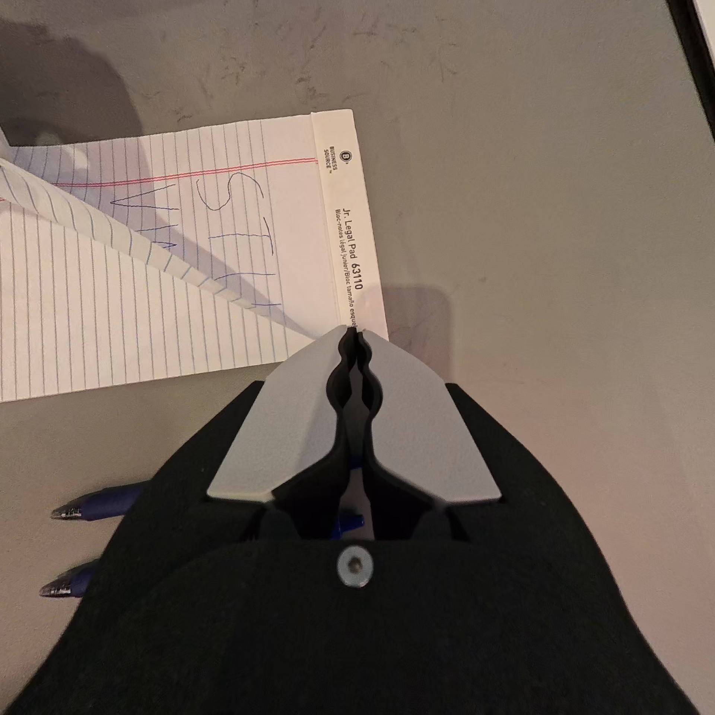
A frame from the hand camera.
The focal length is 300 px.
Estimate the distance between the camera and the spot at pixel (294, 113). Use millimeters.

The spot at pixel (294, 113) sits about 162 millimetres away.

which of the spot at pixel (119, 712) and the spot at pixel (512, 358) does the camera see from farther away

That would be the spot at pixel (512, 358).

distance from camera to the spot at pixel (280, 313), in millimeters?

It's 149 millimetres away.

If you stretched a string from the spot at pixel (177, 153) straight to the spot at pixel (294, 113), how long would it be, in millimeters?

It comes to 65 millimetres.

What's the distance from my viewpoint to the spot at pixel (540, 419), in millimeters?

148 millimetres from the camera.

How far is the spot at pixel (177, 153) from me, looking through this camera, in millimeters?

About 157 millimetres from the camera.

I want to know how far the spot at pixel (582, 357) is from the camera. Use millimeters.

That's 151 millimetres.

